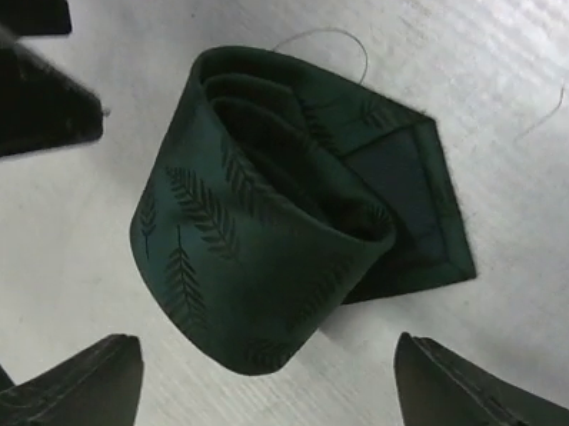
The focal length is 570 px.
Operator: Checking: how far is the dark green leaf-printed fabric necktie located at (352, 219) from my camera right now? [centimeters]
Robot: I'd estimate 19.9 centimeters.
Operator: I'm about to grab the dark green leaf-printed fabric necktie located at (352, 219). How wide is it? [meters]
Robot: Roughly 0.113 meters.
